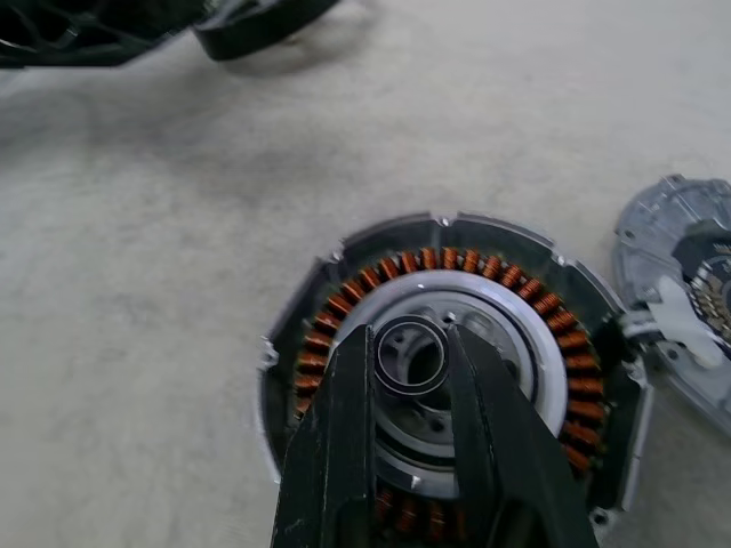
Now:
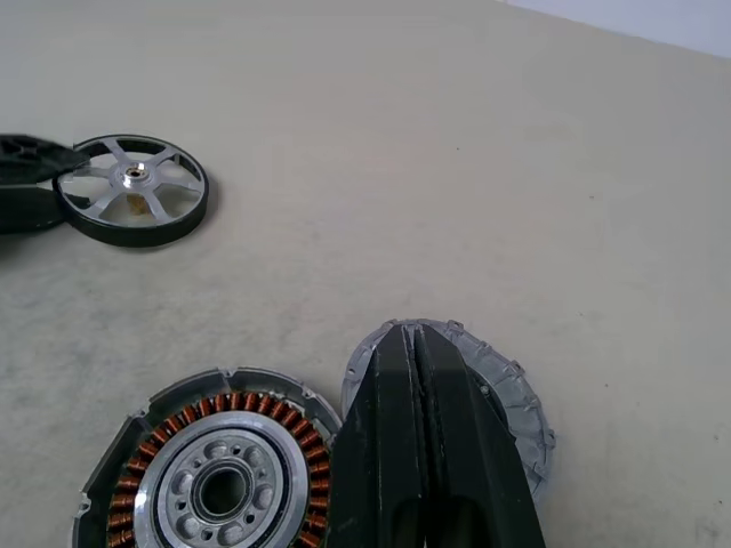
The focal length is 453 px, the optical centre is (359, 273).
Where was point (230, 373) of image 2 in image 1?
[445, 222]
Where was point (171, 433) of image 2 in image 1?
[368, 288]
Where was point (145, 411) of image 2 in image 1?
[337, 257]
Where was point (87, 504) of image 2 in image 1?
[272, 355]
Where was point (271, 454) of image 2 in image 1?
[509, 331]
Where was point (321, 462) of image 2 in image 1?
[577, 353]
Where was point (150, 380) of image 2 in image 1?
[328, 231]
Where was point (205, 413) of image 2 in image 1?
[410, 269]
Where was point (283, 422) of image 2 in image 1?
[522, 294]
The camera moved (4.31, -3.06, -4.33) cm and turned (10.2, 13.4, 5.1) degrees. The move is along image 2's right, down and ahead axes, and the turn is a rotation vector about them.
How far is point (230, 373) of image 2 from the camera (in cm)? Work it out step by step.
Match in image 1: (445, 222)
Lens distortion: small
With the camera's turn undone = (445, 222) rotated by (-10.2, -13.4, -5.1) degrees = (337, 301)
Parallax in x = 337 − 230 = 107 px
Pixels from centre = 337 − 359 = -22 px
Depth = (focal length × move right − pixels from centre × move ahead) / parallax = (453 × 4.31 − (-22) × (-4.33)) / 107 = (1952.43 − 95.26) / 107 = 1857.17 / 107 = 17.4 cm
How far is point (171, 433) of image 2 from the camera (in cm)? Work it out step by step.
Match in image 1: (368, 288)
Lens distortion: small
With the camera's turn undone = (368, 288) rotated by (-10.2, -13.4, -5.1) degrees = (264, 376)
Parallax in x = 264 − 171 = 93 px
Pixels from centre = 264 − 359 = -95 px
Depth = (focal length × move right − pixels from centre × move ahead) / parallax = (453 × 4.31 − (-95) × (-4.33)) / 93 = (1952.43 − 411.35) / 93 = 1541.08 / 93 = 16.6 cm
